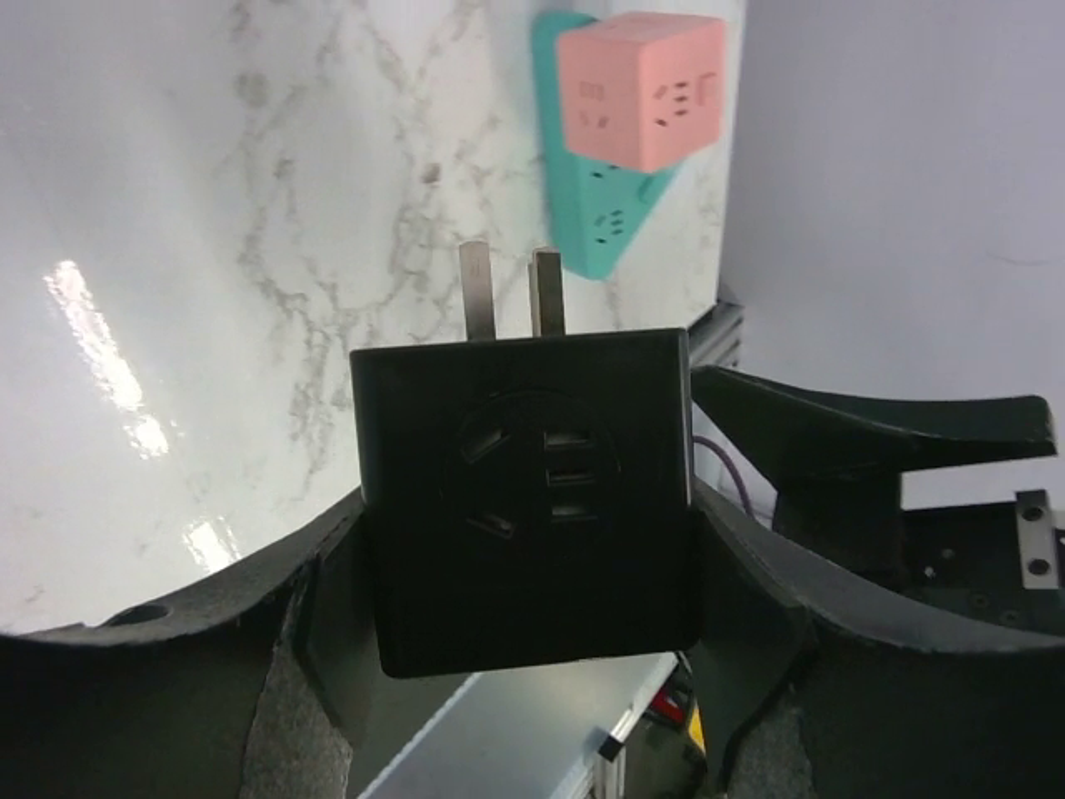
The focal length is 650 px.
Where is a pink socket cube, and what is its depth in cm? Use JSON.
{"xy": [641, 92], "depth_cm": 29.3}
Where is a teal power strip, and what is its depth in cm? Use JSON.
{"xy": [601, 200], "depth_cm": 38.7}
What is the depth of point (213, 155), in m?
0.24
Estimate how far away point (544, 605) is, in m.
0.12
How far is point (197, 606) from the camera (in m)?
0.07
